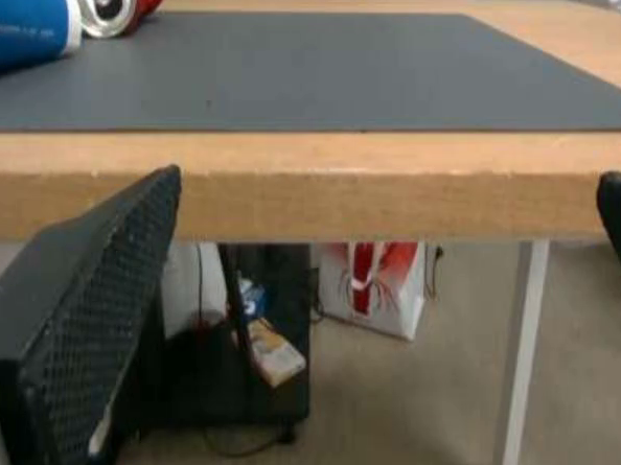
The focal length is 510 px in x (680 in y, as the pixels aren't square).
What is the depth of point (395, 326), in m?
1.43
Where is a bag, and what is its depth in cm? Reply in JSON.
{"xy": [371, 282], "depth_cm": 140.4}
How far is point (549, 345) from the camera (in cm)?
141.6
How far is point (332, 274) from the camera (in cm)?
145.7
